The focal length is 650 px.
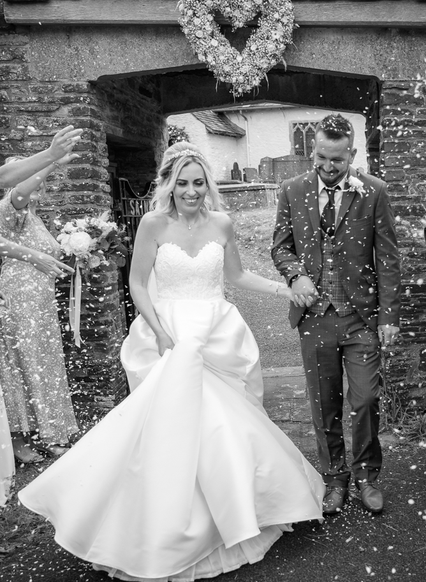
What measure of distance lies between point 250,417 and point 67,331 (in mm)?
2949

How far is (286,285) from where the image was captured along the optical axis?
4.27m

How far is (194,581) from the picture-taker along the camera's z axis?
10.7 ft

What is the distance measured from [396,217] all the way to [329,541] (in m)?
3.20

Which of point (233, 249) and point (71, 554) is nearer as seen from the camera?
point (71, 554)

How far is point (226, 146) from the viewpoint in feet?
93.2

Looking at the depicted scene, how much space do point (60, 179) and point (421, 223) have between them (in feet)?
10.7

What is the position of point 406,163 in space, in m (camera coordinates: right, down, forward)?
(1.71, -1.13, 5.80)

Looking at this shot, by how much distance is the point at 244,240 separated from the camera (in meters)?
21.5

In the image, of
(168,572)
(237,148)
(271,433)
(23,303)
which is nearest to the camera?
(168,572)

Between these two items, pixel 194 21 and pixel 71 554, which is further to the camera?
pixel 194 21

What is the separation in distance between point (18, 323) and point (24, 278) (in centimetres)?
37

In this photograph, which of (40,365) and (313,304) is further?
(40,365)

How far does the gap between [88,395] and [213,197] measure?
8.76 feet

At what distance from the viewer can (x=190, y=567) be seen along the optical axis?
324 cm

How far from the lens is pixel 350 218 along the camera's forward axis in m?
3.95

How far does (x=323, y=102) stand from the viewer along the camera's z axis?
307 inches

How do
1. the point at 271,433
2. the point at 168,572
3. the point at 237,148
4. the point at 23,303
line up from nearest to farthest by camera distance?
1. the point at 168,572
2. the point at 271,433
3. the point at 23,303
4. the point at 237,148

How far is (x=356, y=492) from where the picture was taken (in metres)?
4.26

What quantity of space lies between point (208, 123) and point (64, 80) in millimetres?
21127

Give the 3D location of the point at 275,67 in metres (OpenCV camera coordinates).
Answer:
(0.62, -2.25, 6.64)

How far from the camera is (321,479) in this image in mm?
4070

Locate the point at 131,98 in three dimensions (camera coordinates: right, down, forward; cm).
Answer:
(-88, -208, 712)
